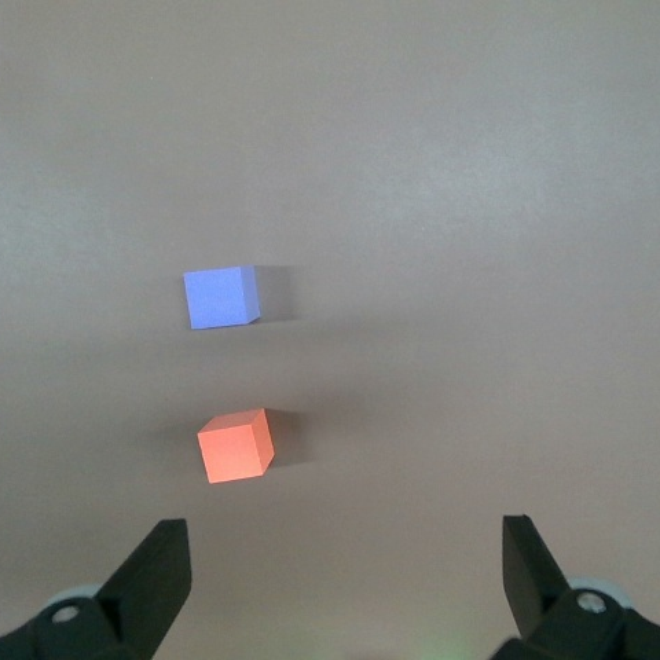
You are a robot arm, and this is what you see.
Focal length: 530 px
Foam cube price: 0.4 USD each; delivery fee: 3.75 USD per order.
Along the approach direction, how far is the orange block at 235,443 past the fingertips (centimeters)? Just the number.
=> 41
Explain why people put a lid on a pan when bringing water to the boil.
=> A lid traps heat and steam, so the water boils sooner and uses less energy.
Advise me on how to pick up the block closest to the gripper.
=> Turn the gripper to line up with two opposite sides of the block, then close the fingers gently.
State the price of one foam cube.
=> 0.4 USD
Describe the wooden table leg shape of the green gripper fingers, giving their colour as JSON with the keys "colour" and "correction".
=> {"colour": "black", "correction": "The gripper fingers are black, not green, and they are not shaped like table legs."}
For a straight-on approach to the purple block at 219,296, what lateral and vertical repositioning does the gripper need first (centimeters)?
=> left 15, then up 5
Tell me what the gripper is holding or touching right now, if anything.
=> Nothing
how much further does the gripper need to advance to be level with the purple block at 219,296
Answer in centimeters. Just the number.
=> 40
